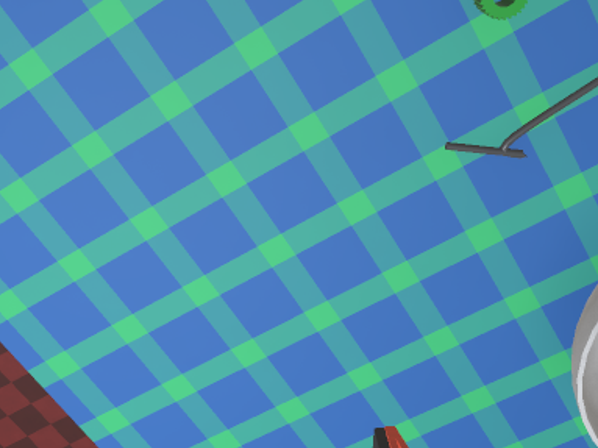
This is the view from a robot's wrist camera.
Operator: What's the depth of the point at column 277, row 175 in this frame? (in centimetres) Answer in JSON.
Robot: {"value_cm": 41.7}
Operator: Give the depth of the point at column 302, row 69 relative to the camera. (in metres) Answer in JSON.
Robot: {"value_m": 0.387}
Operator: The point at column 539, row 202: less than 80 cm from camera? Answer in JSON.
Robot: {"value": true}
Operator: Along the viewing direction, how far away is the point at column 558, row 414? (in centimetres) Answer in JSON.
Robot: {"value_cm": 50.8}
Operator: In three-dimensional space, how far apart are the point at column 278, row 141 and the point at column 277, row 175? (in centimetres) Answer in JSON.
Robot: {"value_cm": 2.3}
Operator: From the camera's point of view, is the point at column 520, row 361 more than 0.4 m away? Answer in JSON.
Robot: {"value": true}
